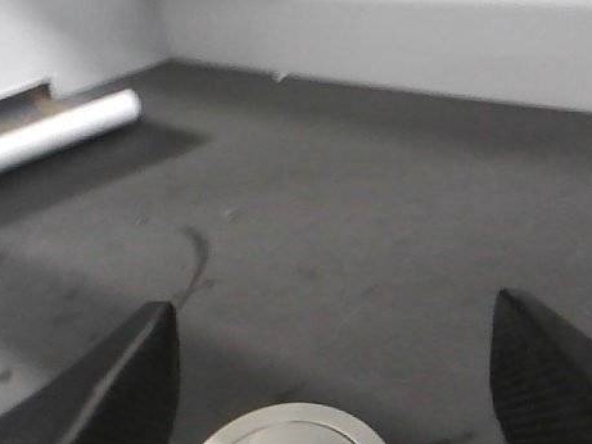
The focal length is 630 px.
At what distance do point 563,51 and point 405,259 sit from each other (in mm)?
367

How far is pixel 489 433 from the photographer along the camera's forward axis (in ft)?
1.11

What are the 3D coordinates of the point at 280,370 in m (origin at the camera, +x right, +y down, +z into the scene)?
(-0.009, 0.091, 0.399)

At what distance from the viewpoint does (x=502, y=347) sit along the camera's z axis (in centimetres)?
11.4

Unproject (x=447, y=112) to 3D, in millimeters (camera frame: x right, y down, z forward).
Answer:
(182, -132, 747)

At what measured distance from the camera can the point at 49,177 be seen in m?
0.69

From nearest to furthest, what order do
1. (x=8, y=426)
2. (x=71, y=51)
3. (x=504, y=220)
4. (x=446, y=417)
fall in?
1. (x=8, y=426)
2. (x=446, y=417)
3. (x=504, y=220)
4. (x=71, y=51)

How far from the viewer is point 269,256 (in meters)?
0.51

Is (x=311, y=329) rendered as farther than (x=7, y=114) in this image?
No

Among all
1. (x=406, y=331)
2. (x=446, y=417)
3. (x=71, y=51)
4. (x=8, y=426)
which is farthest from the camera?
(x=71, y=51)

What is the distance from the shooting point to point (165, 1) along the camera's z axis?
1.03 m

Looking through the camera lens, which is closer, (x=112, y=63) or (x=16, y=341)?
(x=16, y=341)

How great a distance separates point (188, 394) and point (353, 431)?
174 millimetres

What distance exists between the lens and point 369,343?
41.0 centimetres

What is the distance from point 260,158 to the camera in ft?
2.24

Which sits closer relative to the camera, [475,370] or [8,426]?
[8,426]

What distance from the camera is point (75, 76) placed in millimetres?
969

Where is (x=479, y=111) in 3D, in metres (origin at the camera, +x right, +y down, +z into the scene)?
(0.218, -0.132, 0.737)

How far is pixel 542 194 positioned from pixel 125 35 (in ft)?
2.41

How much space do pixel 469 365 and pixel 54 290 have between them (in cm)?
31.5

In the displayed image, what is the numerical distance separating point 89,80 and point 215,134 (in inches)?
13.24

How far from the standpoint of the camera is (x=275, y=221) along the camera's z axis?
22.03 inches

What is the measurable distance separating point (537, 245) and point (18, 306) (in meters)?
0.39
